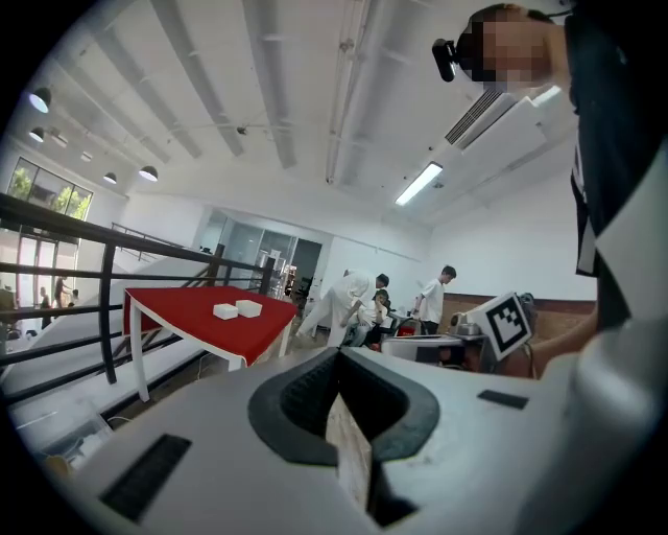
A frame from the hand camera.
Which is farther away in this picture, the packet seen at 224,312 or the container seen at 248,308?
The container.
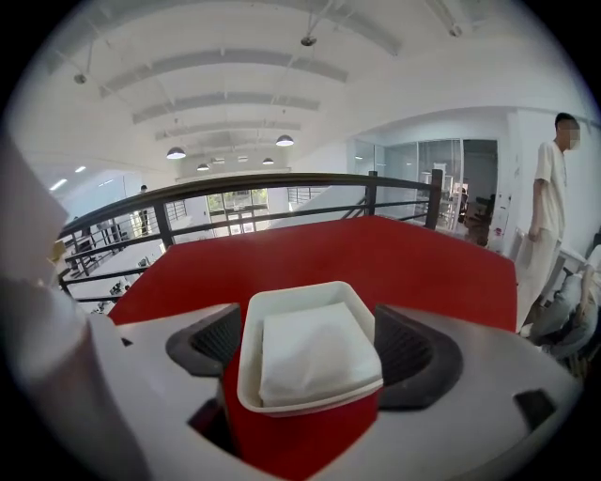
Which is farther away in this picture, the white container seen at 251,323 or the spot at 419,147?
The spot at 419,147.
